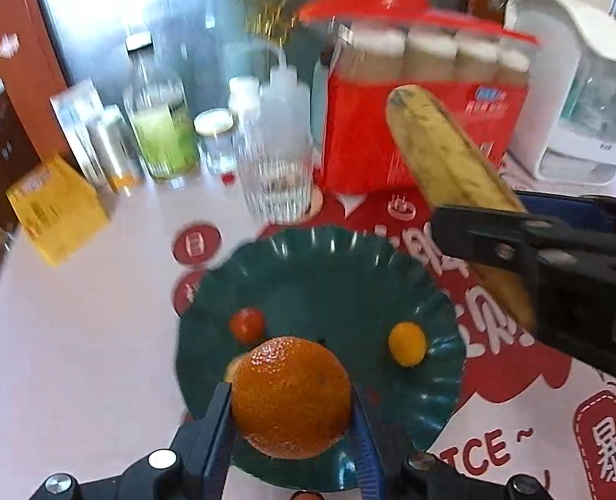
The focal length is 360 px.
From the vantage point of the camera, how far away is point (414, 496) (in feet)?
0.20

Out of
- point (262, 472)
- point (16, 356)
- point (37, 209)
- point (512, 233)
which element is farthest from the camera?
point (37, 209)

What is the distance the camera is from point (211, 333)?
285 mm

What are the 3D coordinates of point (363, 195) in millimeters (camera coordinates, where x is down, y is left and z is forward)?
(-66, -67, 424)

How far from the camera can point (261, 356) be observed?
10.2 cm

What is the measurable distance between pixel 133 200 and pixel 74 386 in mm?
252

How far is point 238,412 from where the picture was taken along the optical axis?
96 mm

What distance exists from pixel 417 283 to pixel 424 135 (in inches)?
8.10

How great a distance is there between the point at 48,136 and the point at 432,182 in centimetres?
53.1

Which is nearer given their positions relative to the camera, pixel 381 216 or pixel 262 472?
pixel 262 472

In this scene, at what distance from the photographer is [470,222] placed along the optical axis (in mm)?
103

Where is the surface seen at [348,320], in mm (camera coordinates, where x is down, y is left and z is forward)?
(62, -36, 305)

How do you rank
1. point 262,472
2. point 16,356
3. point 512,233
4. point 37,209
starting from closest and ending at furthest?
point 512,233
point 262,472
point 16,356
point 37,209

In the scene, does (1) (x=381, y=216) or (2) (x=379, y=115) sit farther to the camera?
(1) (x=381, y=216)

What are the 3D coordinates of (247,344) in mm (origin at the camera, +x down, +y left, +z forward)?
(78, 50, 286)

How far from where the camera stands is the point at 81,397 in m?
0.26

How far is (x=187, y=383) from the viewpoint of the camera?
0.811 feet

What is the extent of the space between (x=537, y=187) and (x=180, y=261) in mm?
510

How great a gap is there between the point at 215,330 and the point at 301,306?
0.257 ft

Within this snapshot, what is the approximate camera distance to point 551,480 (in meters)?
0.21

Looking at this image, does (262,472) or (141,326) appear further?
(141,326)

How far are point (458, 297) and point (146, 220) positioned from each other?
0.36 metres

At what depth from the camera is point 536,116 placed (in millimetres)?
407
